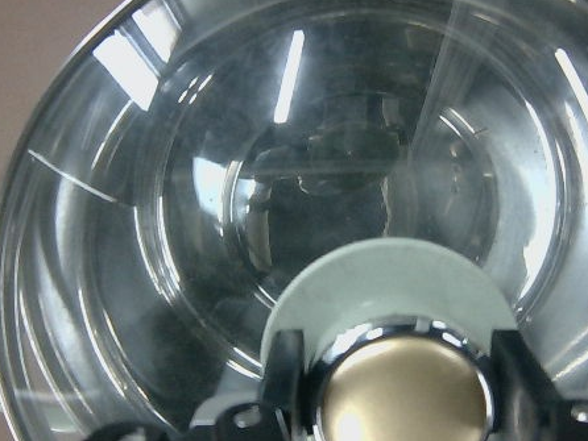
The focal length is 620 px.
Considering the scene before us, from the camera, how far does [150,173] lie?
257 millimetres

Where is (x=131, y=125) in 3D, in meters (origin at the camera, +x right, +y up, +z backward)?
(-0.057, 0.033, -0.223)

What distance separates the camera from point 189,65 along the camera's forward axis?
0.220 m

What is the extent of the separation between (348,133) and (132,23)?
128 millimetres

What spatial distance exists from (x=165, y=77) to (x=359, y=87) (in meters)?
0.094

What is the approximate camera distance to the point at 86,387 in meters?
0.223

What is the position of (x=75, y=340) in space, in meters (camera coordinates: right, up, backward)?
(-0.075, -0.042, -0.222)

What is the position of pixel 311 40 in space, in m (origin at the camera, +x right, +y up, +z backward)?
(0.007, 0.070, -0.238)

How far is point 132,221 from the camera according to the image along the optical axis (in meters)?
0.252

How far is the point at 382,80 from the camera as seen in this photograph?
0.270m

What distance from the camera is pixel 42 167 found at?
8.03 inches

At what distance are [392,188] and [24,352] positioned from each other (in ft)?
0.576

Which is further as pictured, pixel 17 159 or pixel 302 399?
pixel 17 159

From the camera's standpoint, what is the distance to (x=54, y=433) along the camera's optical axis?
214 millimetres

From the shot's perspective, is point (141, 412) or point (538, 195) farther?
point (538, 195)

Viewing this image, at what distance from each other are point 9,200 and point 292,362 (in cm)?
10.9

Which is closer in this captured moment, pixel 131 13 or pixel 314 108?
pixel 131 13

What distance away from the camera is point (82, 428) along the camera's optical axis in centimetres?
22.0

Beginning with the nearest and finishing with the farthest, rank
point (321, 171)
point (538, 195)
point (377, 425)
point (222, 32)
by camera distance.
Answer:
point (377, 425)
point (222, 32)
point (538, 195)
point (321, 171)

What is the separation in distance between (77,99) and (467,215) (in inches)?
7.35

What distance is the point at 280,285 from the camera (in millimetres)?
311

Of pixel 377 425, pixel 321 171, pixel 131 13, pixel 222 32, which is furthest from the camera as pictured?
pixel 321 171

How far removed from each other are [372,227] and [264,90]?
8.9 centimetres
